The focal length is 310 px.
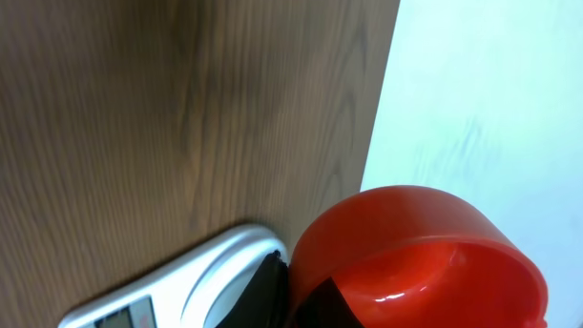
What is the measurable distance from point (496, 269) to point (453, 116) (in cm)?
38.6

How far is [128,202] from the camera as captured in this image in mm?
234

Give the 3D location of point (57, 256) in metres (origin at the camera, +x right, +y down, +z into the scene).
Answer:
(-0.159, 0.063, 0.210)

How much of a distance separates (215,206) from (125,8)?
0.603 ft

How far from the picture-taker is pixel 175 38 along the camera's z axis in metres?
0.215

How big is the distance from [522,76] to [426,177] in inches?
7.41

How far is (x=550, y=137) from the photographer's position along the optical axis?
37.2 cm

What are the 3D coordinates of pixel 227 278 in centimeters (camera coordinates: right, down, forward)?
(-6.3, 11.3, 30.4)

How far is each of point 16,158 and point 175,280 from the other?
154 millimetres

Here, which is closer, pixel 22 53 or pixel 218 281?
pixel 22 53

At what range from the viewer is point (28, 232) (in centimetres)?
19.1

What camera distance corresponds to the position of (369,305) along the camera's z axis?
120 millimetres

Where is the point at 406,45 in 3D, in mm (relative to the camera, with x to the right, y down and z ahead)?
(168, -173, 446)

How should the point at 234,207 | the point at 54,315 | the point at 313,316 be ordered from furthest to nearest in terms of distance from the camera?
the point at 234,207, the point at 54,315, the point at 313,316

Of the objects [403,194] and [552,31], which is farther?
[552,31]

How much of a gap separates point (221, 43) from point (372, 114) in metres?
0.317

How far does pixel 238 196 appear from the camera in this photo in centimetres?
32.7

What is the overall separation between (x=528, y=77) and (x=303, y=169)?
29.4 centimetres

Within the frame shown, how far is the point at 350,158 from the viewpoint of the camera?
0.499 m

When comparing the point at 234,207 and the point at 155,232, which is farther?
the point at 234,207

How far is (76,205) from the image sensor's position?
8.15 inches

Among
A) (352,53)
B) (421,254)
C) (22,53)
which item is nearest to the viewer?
(421,254)

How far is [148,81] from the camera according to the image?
21.2 cm
